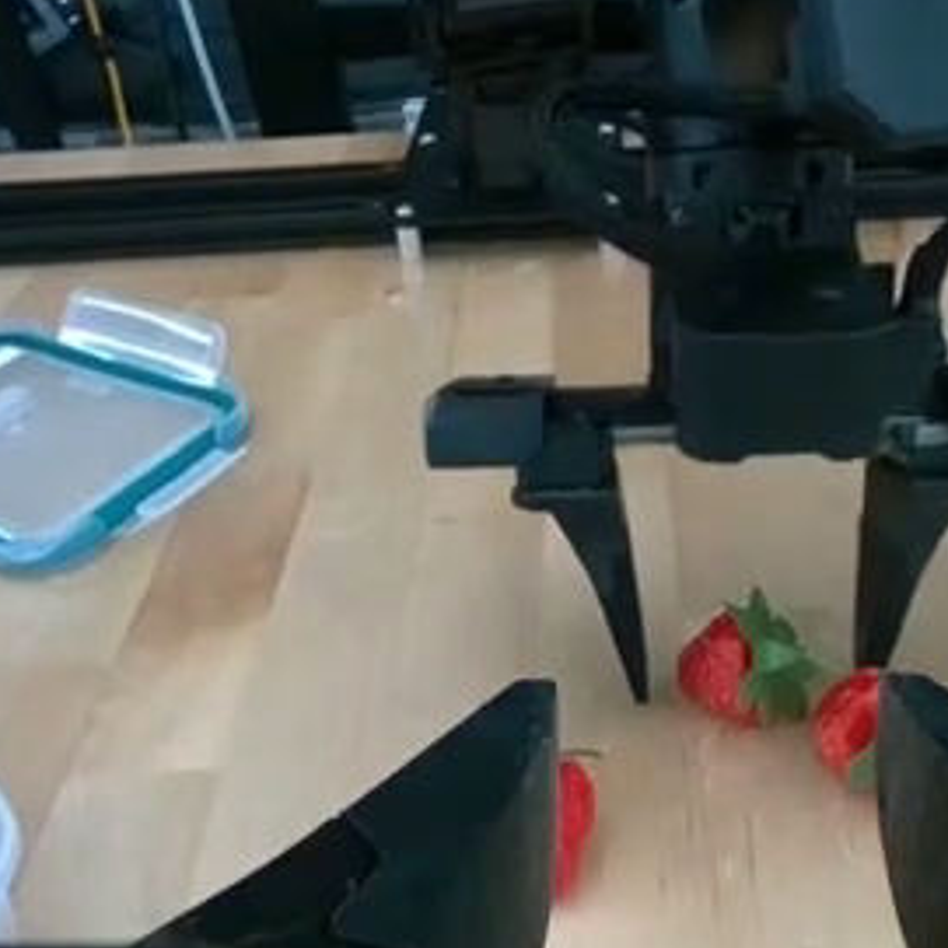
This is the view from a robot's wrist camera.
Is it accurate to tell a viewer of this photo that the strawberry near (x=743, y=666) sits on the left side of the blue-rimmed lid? no
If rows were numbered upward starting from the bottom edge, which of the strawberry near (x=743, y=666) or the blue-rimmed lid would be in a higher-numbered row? the blue-rimmed lid
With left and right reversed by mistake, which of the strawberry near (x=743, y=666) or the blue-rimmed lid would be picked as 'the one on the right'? the blue-rimmed lid
